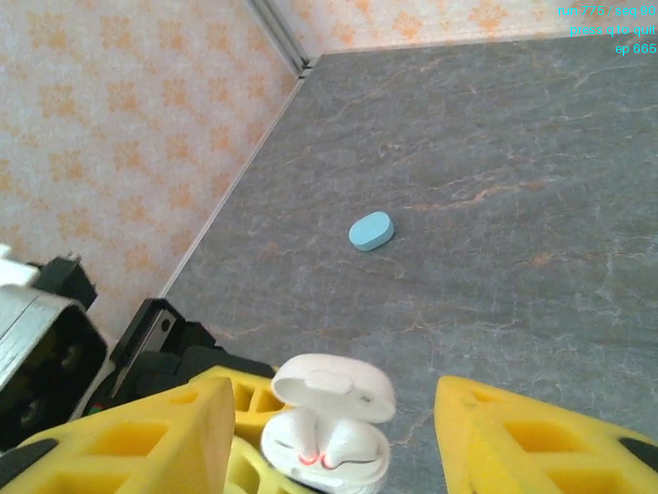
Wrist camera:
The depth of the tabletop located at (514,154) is 19.9 inches.
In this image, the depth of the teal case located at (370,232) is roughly 20.6 inches.
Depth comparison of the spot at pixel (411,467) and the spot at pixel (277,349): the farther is the spot at pixel (277,349).
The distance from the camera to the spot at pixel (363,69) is 29.6 inches.
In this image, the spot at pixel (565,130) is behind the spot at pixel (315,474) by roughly 14.0 inches.
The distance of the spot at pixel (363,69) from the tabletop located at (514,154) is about 14.5 inches.
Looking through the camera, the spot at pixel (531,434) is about 2.8 inches away.
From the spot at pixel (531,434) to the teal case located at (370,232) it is 17.9 inches.
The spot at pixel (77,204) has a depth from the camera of 25.5 inches.
